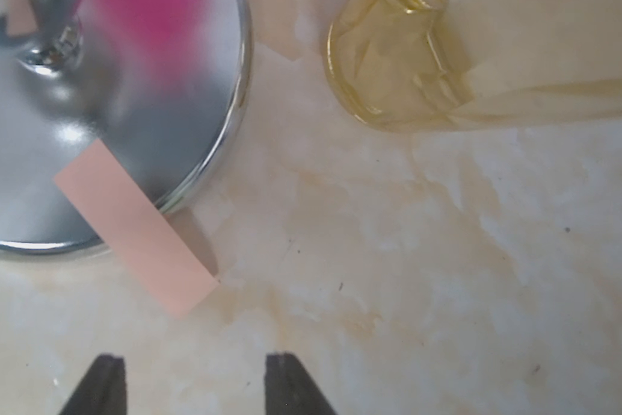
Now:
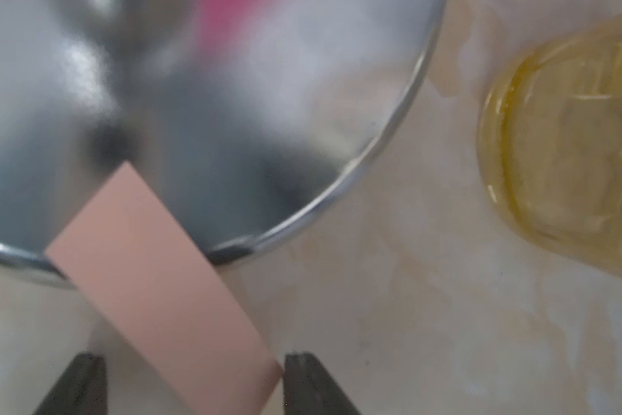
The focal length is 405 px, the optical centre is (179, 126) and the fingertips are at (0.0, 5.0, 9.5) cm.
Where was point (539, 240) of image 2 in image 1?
[397, 128]
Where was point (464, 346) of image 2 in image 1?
[368, 218]
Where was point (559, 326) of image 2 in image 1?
[438, 182]
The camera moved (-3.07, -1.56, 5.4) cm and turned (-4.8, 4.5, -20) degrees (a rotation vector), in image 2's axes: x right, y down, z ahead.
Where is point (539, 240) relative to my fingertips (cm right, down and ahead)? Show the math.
Same point in image 1: (397, 128)
Lens distortion: small
Corrected for the turn = (397, 128) rotated by (4.8, -4.5, 20) degrees = (350, 161)
Shift in x = 350 − 539 = -189 px
Pixels from centre = 350 − 179 = 171 px
Depth = (focal length × move right − pixels from centre × move ahead) / shift = (405 × (-3.07) − 171 × 5.4) / (-189) = (-1243.35 − 923.4) / (-189) = -2166.75 / (-189) = 11.5 cm
Right of the camera ≈ 10.3 cm
Down from the camera ≈ 3.0 cm
Offset = (right, down, depth) − fingertips = (10.3, 3.0, 11.5) − (0.0, 5.0, 9.5) = (10.3, -2.0, 2.0) cm
Between the fingers? no
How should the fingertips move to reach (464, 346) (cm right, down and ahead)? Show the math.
Same point in image 1: (368, 218)
Lens distortion: small
Corrected for the turn = (368, 218) rotated by (4.8, -4.5, 20) degrees = (293, 232)
Shift in x = 293 − 464 = -171 px
Pixels from centre = 293 − 179 = 114 px
Depth = (focal length × move right − pixels from centre × move ahead) / shift = (405 × (-3.07) − 114 × 5.4) / (-171) = (-1243.35 − 615.6) / (-171) = -1858.95 / (-171) = 10.9 cm
Right of the camera ≈ 7.7 cm
Down from the camera ≈ 5.5 cm
Offset = (right, down, depth) − fingertips = (7.7, 5.5, 10.9) − (0.0, 5.0, 9.5) = (7.7, 0.5, 1.4) cm
Between the fingers? no
